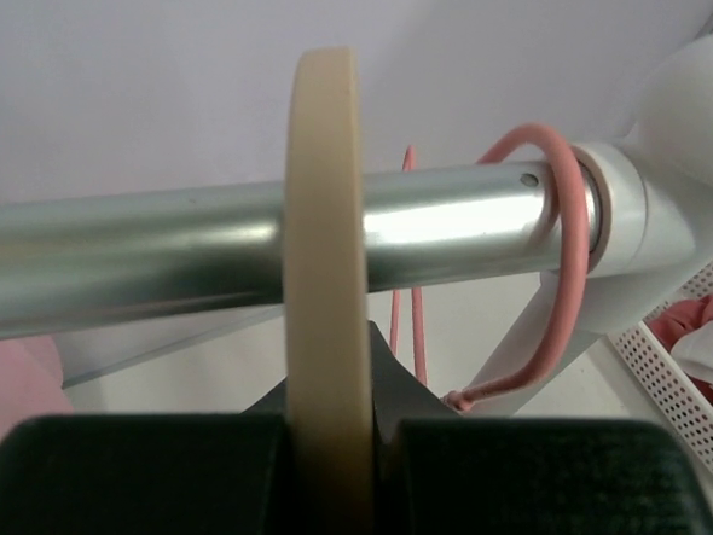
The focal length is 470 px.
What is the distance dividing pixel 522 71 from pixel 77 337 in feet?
1.873

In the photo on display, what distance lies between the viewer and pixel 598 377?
2.089 feet

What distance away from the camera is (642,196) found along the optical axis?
7.8cm

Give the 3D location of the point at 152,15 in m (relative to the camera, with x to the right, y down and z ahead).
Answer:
(-0.133, -0.165, 0.308)

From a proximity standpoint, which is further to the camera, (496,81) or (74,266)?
(496,81)

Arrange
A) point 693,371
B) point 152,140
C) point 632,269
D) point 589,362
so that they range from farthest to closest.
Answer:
point 589,362, point 693,371, point 152,140, point 632,269

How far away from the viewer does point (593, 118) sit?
656mm

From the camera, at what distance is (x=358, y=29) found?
1.262ft

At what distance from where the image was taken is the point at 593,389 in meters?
0.625

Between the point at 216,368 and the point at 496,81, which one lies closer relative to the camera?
the point at 496,81

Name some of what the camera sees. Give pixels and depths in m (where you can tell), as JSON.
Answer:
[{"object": "metal rail", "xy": [149, 246], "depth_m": 0.067}, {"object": "pink wire hanger", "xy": [564, 222]}, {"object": "beige hanger", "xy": [326, 222]}]

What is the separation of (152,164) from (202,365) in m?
0.294

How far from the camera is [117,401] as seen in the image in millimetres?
561

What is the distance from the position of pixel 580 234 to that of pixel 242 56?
0.344 metres

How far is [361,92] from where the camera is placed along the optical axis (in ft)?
1.433

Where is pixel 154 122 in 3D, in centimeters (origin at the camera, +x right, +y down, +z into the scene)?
(-15.7, -11.2, 36.5)

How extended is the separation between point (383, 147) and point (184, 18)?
0.242m

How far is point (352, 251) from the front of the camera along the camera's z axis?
0.062 meters
